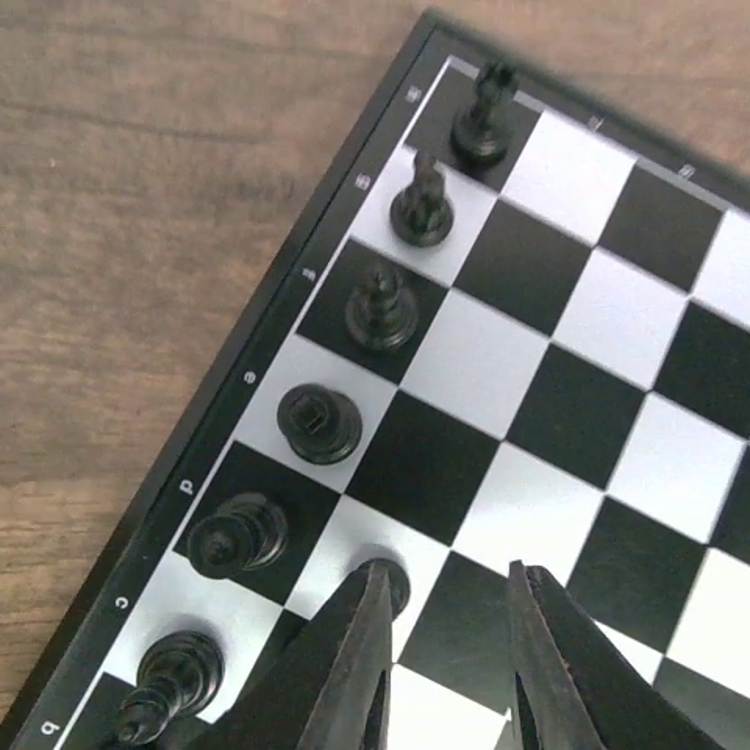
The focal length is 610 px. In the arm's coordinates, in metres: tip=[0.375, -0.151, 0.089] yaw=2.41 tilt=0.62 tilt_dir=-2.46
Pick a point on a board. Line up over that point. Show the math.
Board: at (691, 453)
Going straight down, the gripper lands at: (422, 557)
Error right in the image ~ 0.075 m
Error up in the image ~ 0.026 m
Image right, in the arm's axes = (cos(yaw), sin(yaw)) = (cos(2.41), sin(2.41)) = (-0.744, 0.668)
Image up, in the arm's axes = (-sin(yaw), cos(yaw)) = (-0.668, -0.744)
Move = error right * image right + error up * image up = 0.075 * (-0.744, 0.668) + 0.026 * (-0.668, -0.744) = (-0.073, 0.031) m
New position = tip + move = (0.375, -0.151) + (-0.073, 0.031) = (0.302, -0.120) m
Length of the move = sqrt((-0.073)**2 + 0.031**2) = 0.079 m
Lined up already (within 0.02 m)? 0.079 >= 0.02, so no
